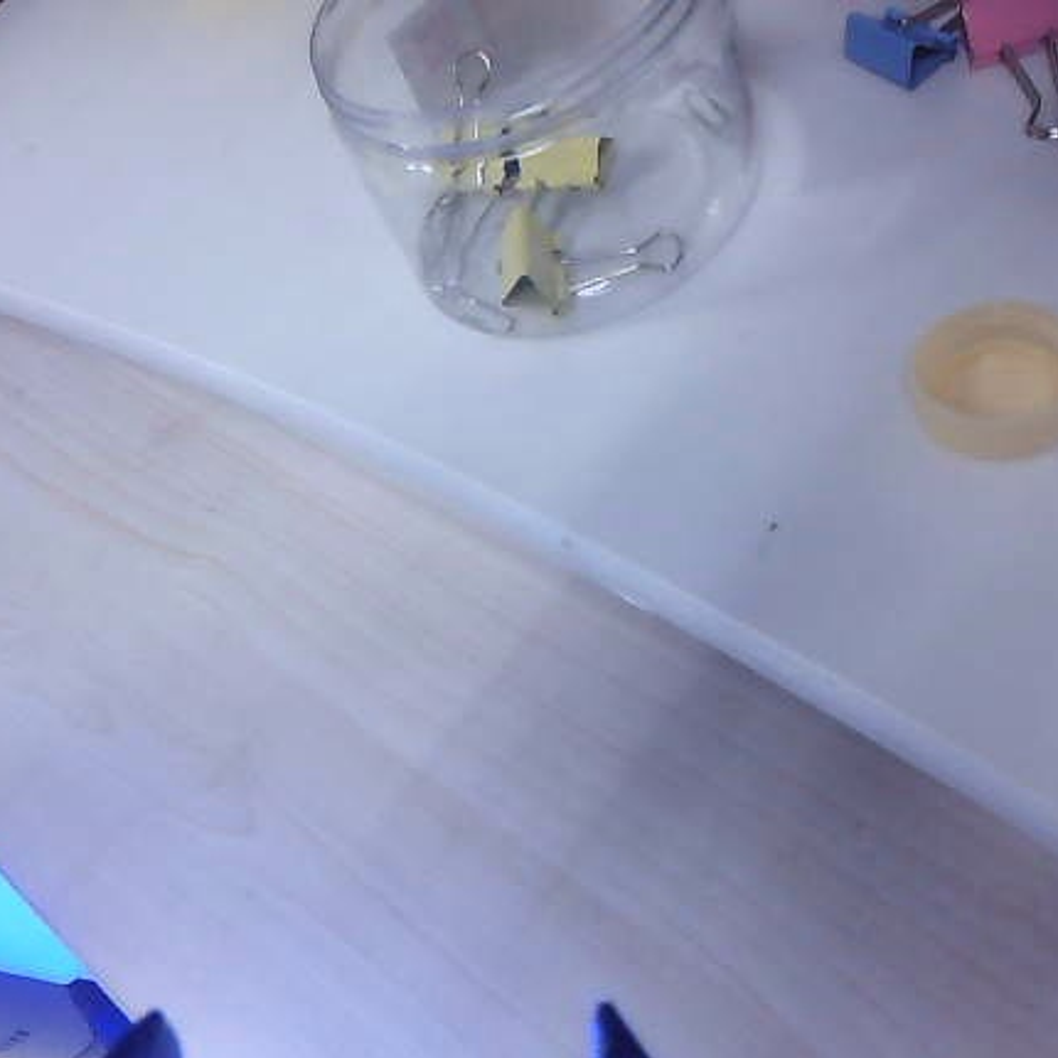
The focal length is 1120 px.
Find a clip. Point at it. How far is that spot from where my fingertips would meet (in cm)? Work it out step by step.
Where the fingertips would meet: pixel (392, 1022), depth ~ 9.6 cm
Clip: pixel (901, 47), depth ~ 28.7 cm
Forward = object depth - fingertip depth = 28.7 - 9.6 = 19.1 cm
Right of the fingertips ~ 11.2 cm
Down from the fingertips ~ -17.5 cm
Straight-line distance = sqrt(forward**2 + right**2 + down**2) = sqrt(19.1**2 + 11.2**2 + (-17.5)**2) = 28.2 cm
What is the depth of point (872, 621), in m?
0.221
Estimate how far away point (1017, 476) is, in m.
0.226
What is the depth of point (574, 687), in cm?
30.5
